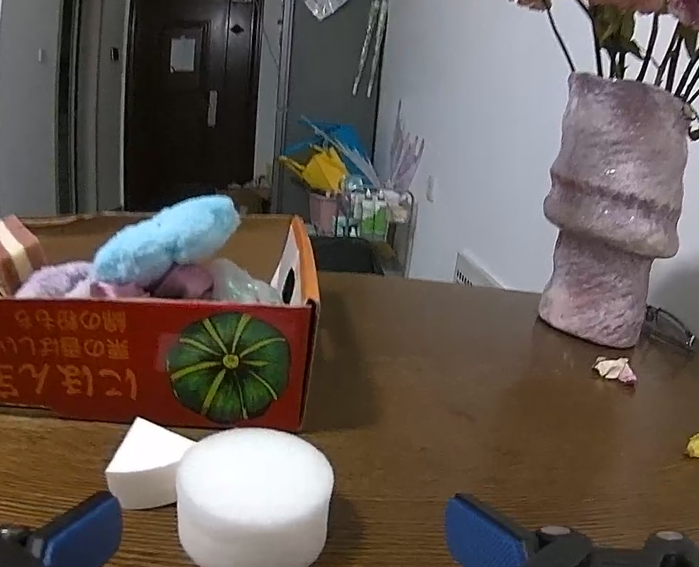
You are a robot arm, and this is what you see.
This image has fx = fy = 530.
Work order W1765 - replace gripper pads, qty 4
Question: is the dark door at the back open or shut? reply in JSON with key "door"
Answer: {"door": "shut"}

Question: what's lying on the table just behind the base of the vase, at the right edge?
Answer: It's a pair of glasses.

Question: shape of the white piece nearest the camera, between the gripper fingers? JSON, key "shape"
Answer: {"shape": "cylinder"}

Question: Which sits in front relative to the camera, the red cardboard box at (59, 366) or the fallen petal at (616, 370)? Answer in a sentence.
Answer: The red cardboard box is in front.

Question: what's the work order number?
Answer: The work order number is W1765.

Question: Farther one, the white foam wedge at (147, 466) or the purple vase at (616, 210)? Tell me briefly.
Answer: Probably the purple vase.

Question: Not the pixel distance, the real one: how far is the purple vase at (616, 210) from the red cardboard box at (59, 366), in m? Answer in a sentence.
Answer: It's about 0.432 m.

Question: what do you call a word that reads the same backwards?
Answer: a palindrome

